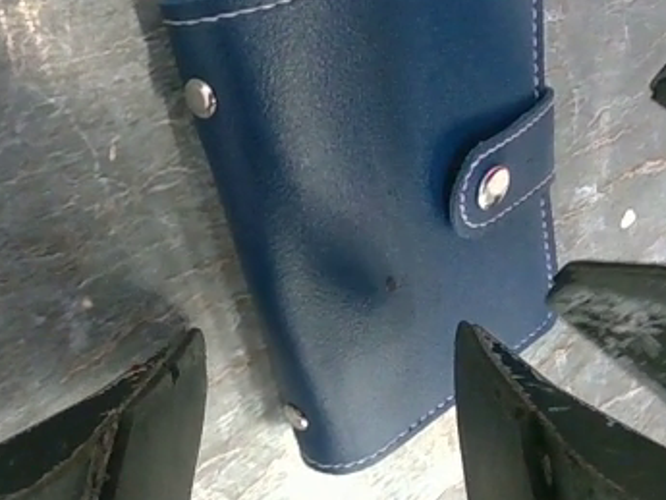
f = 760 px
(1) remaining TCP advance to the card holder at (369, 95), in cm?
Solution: 2.5 cm.
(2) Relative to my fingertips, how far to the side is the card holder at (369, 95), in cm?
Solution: Right by 0.8 cm.
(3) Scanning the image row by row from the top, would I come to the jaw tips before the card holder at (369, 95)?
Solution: No.
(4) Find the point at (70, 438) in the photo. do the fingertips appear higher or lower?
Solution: Higher.
